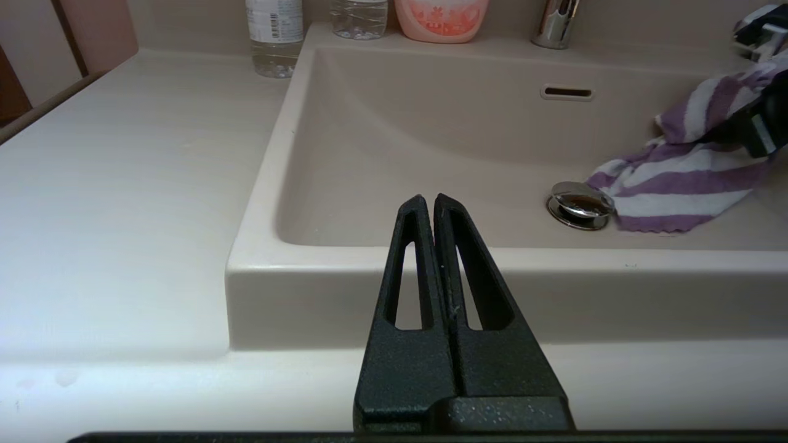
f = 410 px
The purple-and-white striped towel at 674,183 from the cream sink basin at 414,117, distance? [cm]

28.6 cm

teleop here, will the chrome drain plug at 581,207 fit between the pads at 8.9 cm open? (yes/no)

yes

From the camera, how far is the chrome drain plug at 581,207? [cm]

41.3 cm

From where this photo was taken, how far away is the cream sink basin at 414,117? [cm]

45.4 cm

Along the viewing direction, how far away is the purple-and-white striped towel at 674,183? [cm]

42.1 cm

